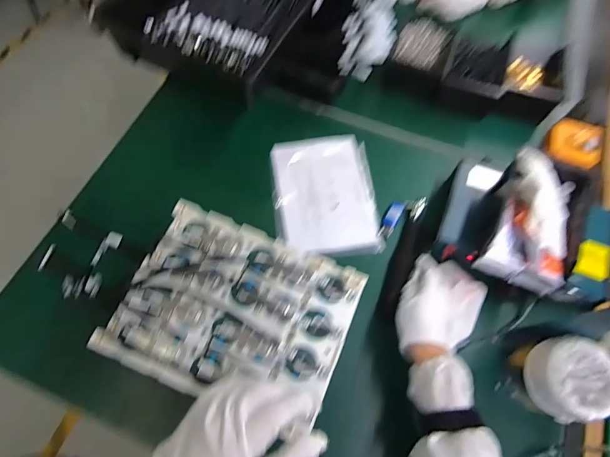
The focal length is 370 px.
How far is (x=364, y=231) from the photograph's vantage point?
23.59 inches

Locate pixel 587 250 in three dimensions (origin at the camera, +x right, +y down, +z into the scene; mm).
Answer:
(416, 32, 540)

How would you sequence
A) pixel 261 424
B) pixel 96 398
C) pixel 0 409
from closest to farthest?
pixel 261 424, pixel 96 398, pixel 0 409

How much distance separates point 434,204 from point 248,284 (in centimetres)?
34.8

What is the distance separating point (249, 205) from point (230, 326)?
32.0 centimetres

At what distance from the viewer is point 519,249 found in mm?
466

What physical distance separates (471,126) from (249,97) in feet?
1.352

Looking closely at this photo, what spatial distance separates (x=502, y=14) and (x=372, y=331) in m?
0.845

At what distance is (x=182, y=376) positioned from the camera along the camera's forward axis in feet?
1.207

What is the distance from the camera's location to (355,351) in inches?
20.80

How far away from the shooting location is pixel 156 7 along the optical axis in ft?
2.296

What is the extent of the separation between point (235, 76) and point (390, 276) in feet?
1.383

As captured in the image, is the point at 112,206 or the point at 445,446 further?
the point at 112,206

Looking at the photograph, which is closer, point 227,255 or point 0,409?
point 227,255

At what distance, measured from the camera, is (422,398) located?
1.342 feet

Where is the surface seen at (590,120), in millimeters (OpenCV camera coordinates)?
(529, -201, 679)

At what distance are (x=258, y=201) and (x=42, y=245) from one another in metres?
0.356

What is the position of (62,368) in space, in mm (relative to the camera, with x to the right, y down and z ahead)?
(-437, 252, 658)

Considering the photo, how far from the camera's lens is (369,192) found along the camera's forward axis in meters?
0.642

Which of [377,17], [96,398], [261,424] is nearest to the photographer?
[261,424]

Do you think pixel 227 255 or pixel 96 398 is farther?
pixel 96 398

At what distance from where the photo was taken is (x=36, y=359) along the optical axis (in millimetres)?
619

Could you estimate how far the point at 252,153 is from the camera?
0.666 meters
